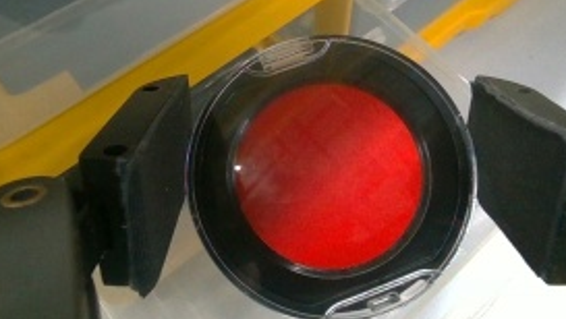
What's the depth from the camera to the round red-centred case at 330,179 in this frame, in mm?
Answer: The round red-centred case at 330,179 sits about 88 millimetres away.
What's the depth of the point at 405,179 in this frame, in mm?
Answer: The point at 405,179 sits about 88 millimetres away.
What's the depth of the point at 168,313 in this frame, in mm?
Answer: The point at 168,313 sits about 209 millimetres away.
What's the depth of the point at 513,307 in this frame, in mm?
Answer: The point at 513,307 sits about 203 millimetres away.
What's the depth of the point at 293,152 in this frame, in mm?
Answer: The point at 293,152 sits about 89 millimetres away.
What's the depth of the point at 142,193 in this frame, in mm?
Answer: The point at 142,193 sits about 75 millimetres away.
